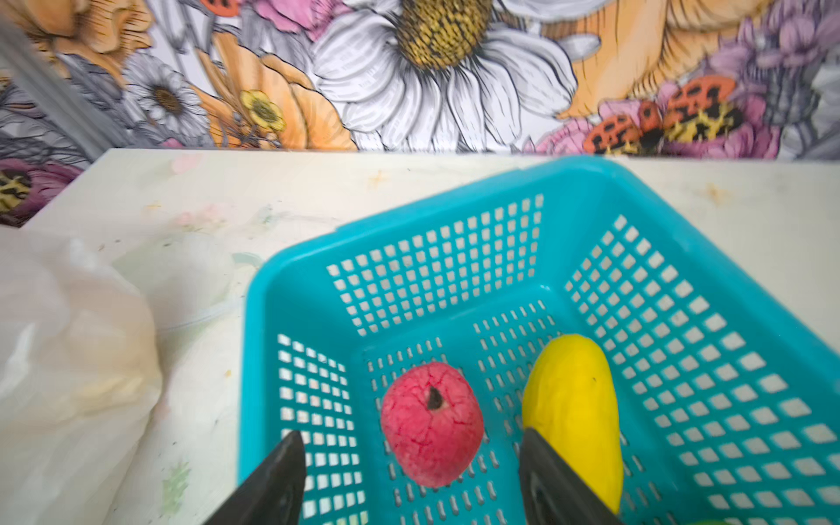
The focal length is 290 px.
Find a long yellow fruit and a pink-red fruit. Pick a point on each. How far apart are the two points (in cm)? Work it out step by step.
Long yellow fruit: pixel (572, 409), depth ≈ 17.1 cm
Pink-red fruit: pixel (432, 423), depth ≈ 16.7 cm
Difference across the image ≈ 8.3 cm
Depth difference = 17.1 - 16.7 = 0.4 cm
Straight-line distance = √(difference across the image² + depth difference²) = √(8.3² + 0.4²) = 8.3 cm
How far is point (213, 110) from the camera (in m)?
0.465
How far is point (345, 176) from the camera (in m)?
0.404
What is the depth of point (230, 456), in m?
0.233
